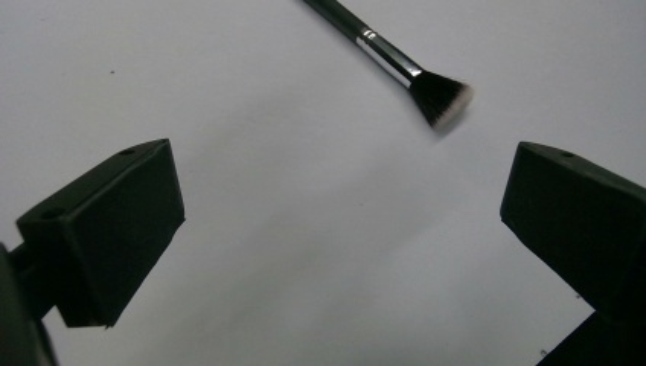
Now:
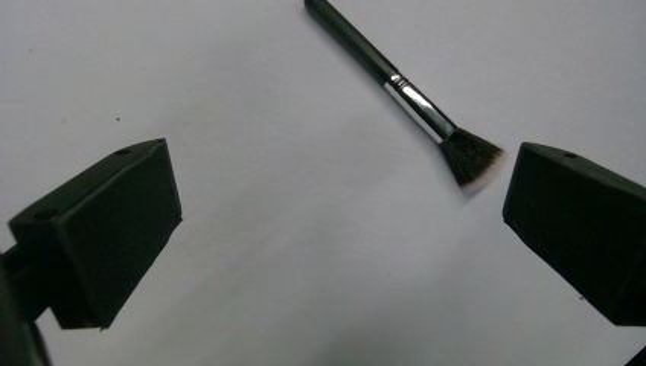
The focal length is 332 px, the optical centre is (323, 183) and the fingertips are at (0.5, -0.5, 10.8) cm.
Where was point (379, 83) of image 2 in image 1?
[352, 40]
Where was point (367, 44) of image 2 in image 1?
[339, 6]
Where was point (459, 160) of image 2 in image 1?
[427, 100]
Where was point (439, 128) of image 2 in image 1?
[407, 72]
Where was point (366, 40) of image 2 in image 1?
[339, 4]
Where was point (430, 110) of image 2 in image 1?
[397, 56]
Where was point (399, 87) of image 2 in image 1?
[370, 40]
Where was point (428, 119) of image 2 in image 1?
[397, 65]
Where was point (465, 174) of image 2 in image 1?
[433, 111]
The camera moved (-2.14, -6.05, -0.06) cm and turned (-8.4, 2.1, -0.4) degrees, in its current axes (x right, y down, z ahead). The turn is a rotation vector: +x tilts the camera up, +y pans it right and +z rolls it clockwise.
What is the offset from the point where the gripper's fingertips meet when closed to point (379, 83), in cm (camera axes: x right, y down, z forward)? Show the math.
Match in image 1: (352, 40)
Lens distortion: small
Without the rotation = (352, 40) rotated by (8.4, -2.1, 0.4) degrees = (343, -21)
Parallax in y = -21 − 83 = -104 px
Pixels from centre = -21 − 183 = -204 px
Depth = (focal length × move down − pixels from centre × move ahead) ÷ parallax = (332 × (-6.05) − (-204) × (-0.06)) ÷ (-104) = (-2008.6 − 12.24) ÷ (-104) = -2020.84 ÷ (-104) = 19.4 cm
Right of the camera = (x − centre x) × depth ÷ focal length = (379 − 323) × 19.4 ÷ 332 = 3.3 cm
Down from the camera = (y − centre y) × depth ÷ focal length = (83 − 183) × 19.4 ÷ 332 = -5.8 cm
Offset = (right, down, depth) − fingertips = (3.3, -5.8, 19.4) − (0.5, -0.5, 10.8) = (2.8, -5.3, 8.6) cm
Would the fingertips close on that exact spot? no
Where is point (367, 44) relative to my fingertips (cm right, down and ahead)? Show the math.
Match in image 1: (339, 6)
Lens distortion: small
Without the rotation = (339, 6) rotated by (8.4, -2.1, 0.4) degrees = (329, -62)
Parallax in y = -62 − 44 = -106 px
Pixels from centre = -62 − 183 = -245 px
Depth = (focal length × move down − pixels from centre × move ahead) ÷ parallax = (332 × (-6.05) − (-245) × (-0.06)) ÷ (-106) = (-2008.6 − 14.7) ÷ (-106) = -2023.3 ÷ (-106) = 19.1 cm
Right of the camera = (x − centre x) × depth ÷ focal length = (367 − 323) × 19.1 ÷ 332 = 2.5 cm
Down from the camera = (y − centre y) × depth ÷ focal length = (44 − 183) × 19.1 ÷ 332 = -8.0 cm
Offset = (right, down, depth) − fingertips = (2.5, -8.0, 19.1) − (0.5, -0.5, 10.8) = (2.0, -7.5, 8.3) cm
Would the fingertips close on that exact spot? no
